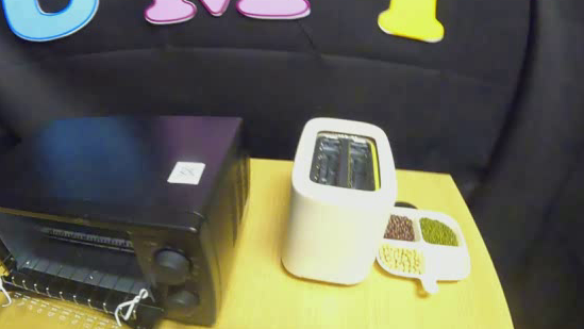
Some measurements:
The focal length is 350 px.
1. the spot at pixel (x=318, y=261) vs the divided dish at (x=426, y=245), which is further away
divided dish at (x=426, y=245)
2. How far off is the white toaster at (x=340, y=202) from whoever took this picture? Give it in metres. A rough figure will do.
0.36
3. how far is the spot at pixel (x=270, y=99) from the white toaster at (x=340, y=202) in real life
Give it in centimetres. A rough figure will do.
48
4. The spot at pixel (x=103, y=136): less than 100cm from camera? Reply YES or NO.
YES
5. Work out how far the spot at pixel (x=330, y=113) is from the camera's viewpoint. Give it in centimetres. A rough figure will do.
79
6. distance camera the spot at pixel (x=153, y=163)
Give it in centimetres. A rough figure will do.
35
